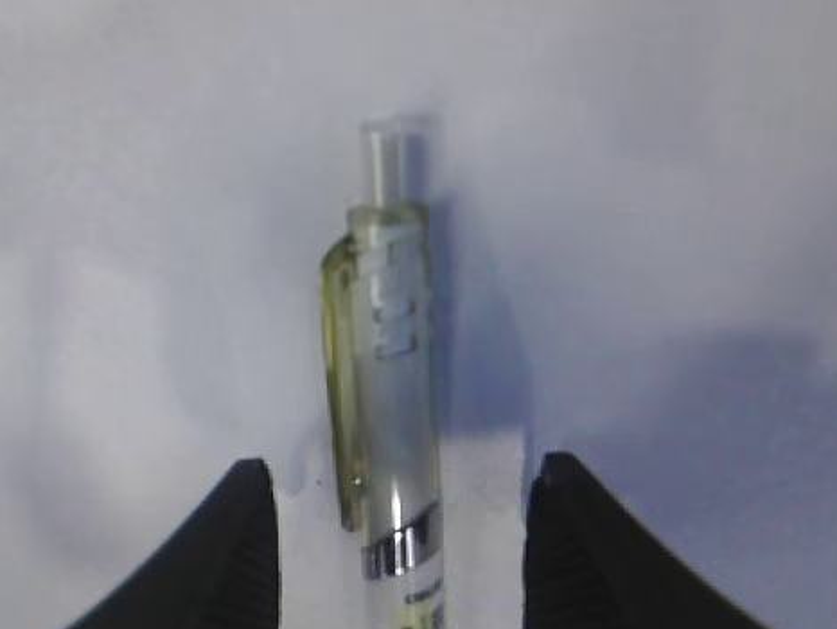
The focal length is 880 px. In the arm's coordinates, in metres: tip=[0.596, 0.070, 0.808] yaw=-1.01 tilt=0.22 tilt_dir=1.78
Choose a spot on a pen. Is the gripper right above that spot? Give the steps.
Pen: pixel (397, 495)
Going straight down, the gripper lands at: (396, 477)
Gap right in the image ≈ 0.001 m
Gap up in the image ≈ -0.003 m
Image right, in the arm's axes = (cos(yaw), sin(yaw)) = (cos(-1.01), sin(-1.01)) = (0.532, -0.847)
Image up, in the arm's axes = (-sin(yaw), cos(yaw)) = (0.847, 0.532)
Move = gap right × image right + gap up × image up = 0.001 × (0.532, -0.847) + (-0.003) × (0.847, 0.532) = (-0.002, -0.002) m
Target = tip + move = (0.596, 0.070) + (-0.002, -0.002) = (0.594, 0.068) m
Distance to move = √((-0.002)² + (-0.002)²) = 0.003 m
Lined up (within 0.02 m)? 0.003 < 0.02, so yes
